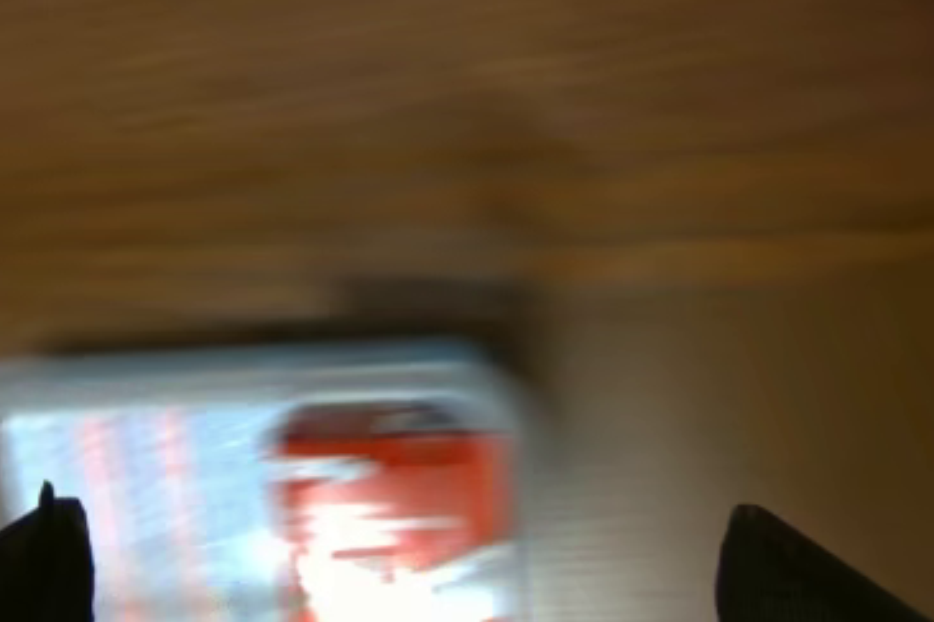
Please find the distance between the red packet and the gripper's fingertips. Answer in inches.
Roughly 5.9 inches.
